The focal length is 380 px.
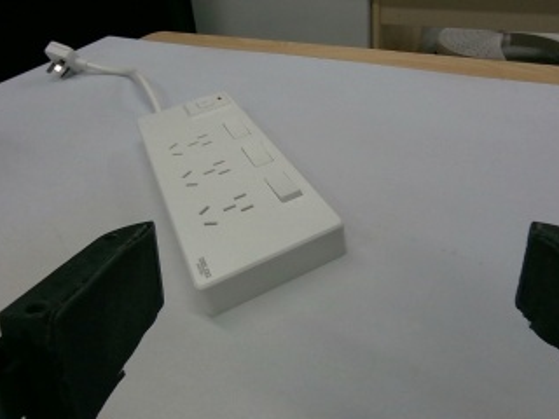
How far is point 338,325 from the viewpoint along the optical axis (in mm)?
187

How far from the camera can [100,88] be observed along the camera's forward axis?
0.478m

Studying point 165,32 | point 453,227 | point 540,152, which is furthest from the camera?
point 165,32

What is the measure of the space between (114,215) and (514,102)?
1.116 ft

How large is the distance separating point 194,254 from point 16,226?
170 mm

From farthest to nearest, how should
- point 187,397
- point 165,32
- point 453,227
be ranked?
point 165,32 > point 453,227 > point 187,397

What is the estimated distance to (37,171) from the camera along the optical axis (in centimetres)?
34.6

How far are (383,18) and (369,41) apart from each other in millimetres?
94

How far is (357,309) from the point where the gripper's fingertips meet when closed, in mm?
95

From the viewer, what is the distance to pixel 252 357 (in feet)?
0.598

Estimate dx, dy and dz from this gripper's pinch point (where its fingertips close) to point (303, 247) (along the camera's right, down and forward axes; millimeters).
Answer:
(-3, 14, 91)

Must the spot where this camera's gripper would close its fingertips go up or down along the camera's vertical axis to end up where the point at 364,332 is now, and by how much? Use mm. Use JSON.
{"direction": "down", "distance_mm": 53}

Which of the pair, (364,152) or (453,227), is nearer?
(453,227)

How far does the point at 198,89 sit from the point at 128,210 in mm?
199

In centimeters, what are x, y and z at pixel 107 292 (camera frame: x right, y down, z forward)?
(-3.2, 1.6, 7.3)

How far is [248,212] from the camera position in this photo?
224mm

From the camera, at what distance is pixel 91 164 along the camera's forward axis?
13.42 inches

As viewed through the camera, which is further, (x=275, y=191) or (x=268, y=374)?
(x=275, y=191)

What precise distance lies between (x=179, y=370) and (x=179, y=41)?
0.601 m

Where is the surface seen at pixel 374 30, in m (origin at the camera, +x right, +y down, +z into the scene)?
(0.359, -0.674, 1.403)

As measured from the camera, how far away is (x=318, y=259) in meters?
0.212

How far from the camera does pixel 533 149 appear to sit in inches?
10.42

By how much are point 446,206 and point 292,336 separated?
0.128m

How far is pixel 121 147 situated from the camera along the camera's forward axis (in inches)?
14.05

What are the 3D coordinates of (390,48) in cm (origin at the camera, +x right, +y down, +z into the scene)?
(46.2, -67.1, 154.5)

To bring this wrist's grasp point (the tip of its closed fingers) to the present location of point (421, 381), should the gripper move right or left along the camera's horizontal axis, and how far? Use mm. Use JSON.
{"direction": "right", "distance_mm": 46}

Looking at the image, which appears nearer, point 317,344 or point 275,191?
point 317,344
